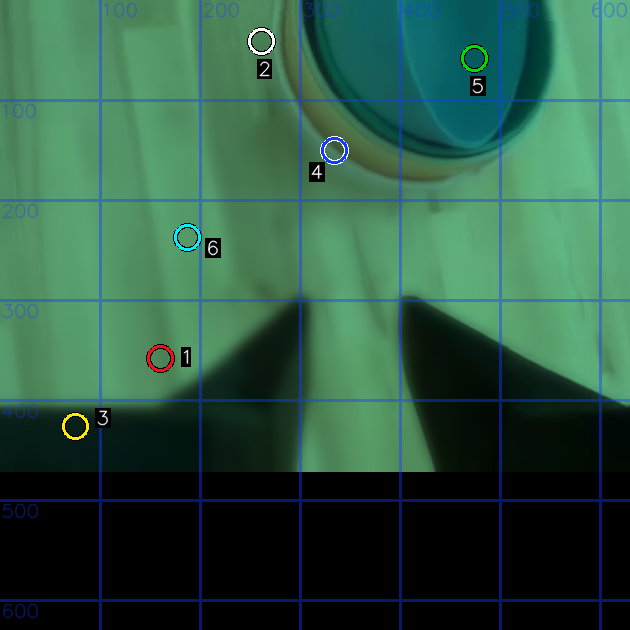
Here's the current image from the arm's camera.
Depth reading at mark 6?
about 0.323 m
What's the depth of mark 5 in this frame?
about 0.261 m
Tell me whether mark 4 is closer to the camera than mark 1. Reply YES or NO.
YES
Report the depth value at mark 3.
about 0.034 m
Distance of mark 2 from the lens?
about 0.347 m
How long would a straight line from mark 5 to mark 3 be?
about 0.284 m
